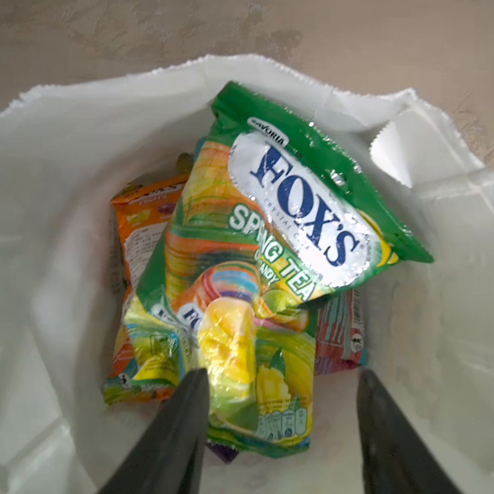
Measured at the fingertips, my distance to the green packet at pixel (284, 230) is 0.074 metres.
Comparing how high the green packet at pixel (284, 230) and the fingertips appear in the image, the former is higher.
